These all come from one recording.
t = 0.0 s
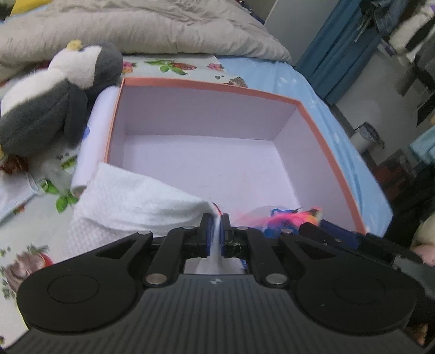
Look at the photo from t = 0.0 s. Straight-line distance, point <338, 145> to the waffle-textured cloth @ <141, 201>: 546 mm.
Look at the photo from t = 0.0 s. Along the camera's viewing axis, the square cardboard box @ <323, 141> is 293 mm out.
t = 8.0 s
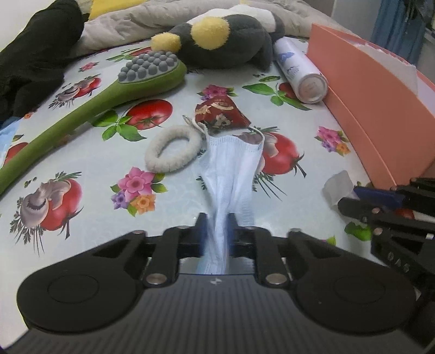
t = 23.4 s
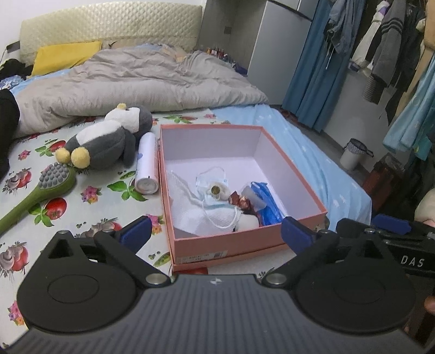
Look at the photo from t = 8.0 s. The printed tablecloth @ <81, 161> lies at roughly 209 mm from the camera.
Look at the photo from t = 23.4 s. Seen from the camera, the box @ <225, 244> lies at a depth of 320 mm.
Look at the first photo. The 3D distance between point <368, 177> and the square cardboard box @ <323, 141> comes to 385 mm.
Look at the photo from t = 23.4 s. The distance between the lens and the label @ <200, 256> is 327 mm.
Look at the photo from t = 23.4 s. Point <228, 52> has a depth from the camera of 2021 mm.
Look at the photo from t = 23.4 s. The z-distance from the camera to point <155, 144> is 556 mm.
